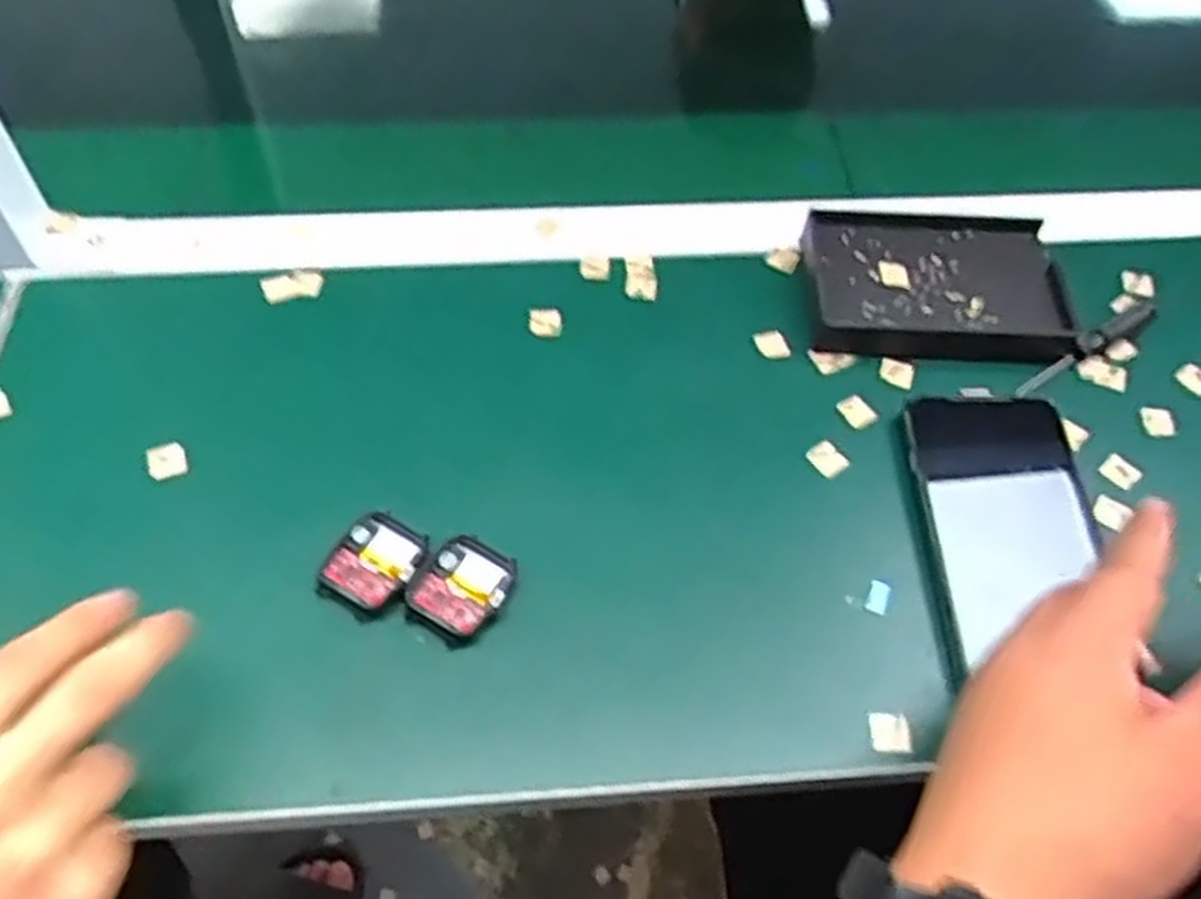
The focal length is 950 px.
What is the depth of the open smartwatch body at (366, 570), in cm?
42.4
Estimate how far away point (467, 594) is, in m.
0.415
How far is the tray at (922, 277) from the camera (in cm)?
53.1
